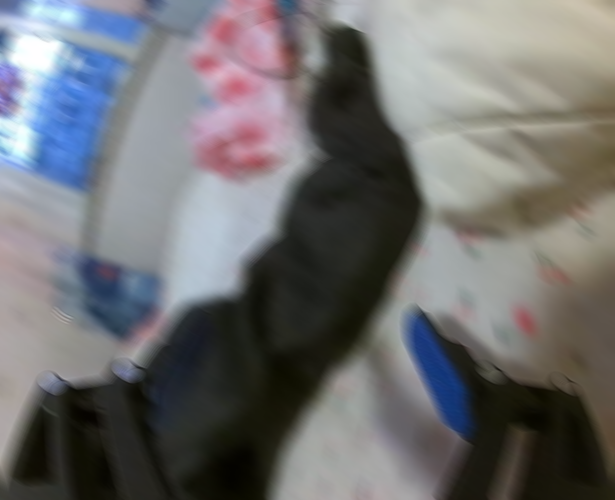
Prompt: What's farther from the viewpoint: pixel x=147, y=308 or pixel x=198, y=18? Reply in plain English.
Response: Of the pair pixel x=147, y=308 and pixel x=198, y=18, the one farther out is pixel x=147, y=308.

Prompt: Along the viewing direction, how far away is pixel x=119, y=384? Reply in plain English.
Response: Pixel x=119, y=384 lies at roughly 0.063 m from the camera.

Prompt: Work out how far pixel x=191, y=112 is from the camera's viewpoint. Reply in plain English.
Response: Along the camera's viewing axis, pixel x=191, y=112 is 0.842 m out.

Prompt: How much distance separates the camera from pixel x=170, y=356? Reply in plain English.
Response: From the viewpoint of this photo, pixel x=170, y=356 is 0.080 m away.

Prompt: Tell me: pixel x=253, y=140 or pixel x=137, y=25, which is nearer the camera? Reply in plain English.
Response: Comparing pixel x=253, y=140 and pixel x=137, y=25, the smaller distance from the camera belongs to pixel x=253, y=140.

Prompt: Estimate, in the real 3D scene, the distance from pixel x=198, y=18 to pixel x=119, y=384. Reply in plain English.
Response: In the real scene, pixel x=198, y=18 and pixel x=119, y=384 are separated by 0.984 m, point to point.

